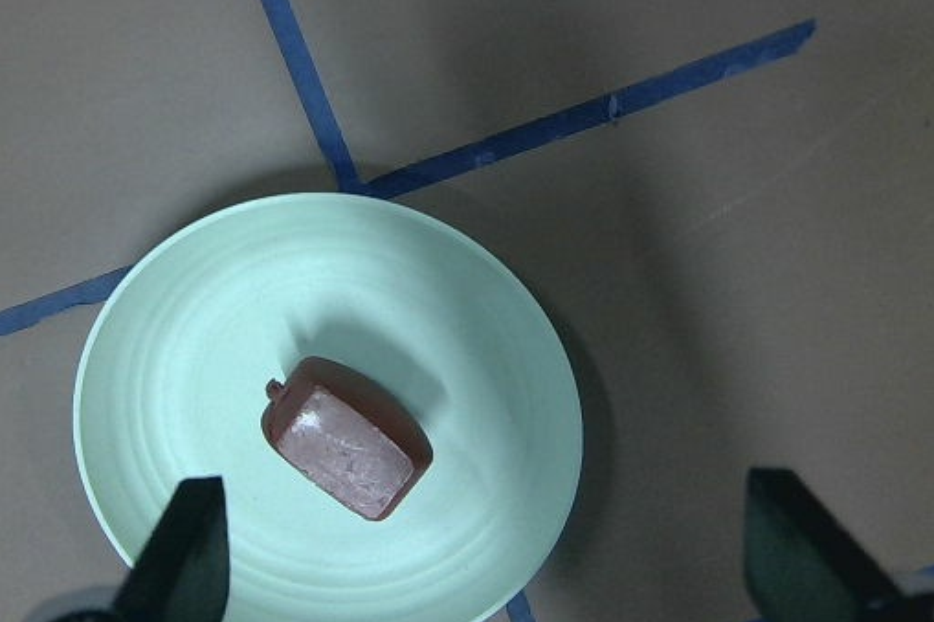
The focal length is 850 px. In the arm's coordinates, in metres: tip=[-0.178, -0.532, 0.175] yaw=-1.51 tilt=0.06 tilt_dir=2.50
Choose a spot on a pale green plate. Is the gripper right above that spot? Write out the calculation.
Pale green plate: pixel (358, 281)
Where the gripper would land: (467, 274)
Error right in the picture: about -0.043 m
Error up in the picture: about -0.005 m
Picture right, in the arm's axes = (cos(yaw), sin(yaw)) = (cos(-1.51), sin(-1.51)) = (0.061, -0.998)
Picture up, in the arm's axes = (-sin(yaw), cos(yaw)) = (0.998, 0.061)
Move = error right * picture right + error up * picture up = -0.043 * (0.061, -0.998) + (-0.005) * (0.998, 0.061) = (-0.008, 0.043) m
New position = tip + move = (-0.178, -0.532) + (-0.008, 0.043) = (-0.186, -0.489) m
Distance to move = sqrt((-0.008)^2 + 0.043^2) = 0.044 m
Lined up (within 0.02 m)? 0.044 >= 0.02, so no
